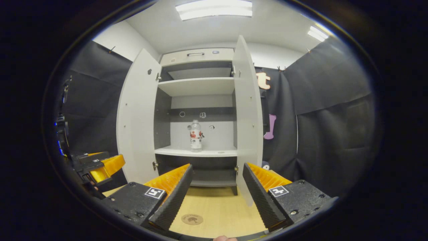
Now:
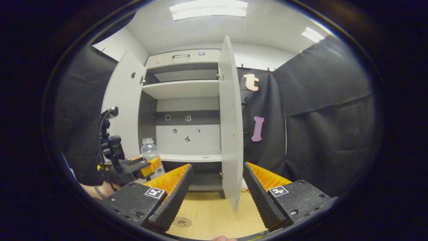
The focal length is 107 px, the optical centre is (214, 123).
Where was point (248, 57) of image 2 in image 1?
[258, 56]
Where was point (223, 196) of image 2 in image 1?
[236, 193]
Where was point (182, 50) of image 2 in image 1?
[195, 48]
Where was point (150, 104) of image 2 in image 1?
[165, 101]
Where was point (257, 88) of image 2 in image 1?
[269, 87]
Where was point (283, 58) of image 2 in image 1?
[293, 57]
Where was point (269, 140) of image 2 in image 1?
[281, 138]
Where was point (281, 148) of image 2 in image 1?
[292, 146]
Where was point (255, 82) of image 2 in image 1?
[266, 81]
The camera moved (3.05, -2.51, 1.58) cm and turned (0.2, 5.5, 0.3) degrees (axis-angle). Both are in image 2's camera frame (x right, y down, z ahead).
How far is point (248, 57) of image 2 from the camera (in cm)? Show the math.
Same point in image 1: (258, 56)
Lens distortion: too large to triangulate
Estimated depth ≈ 131.1 cm
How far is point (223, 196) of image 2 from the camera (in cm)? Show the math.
Same point in image 1: (236, 193)
Lens distortion: too large to triangulate
Estimated depth ≈ 51.2 cm
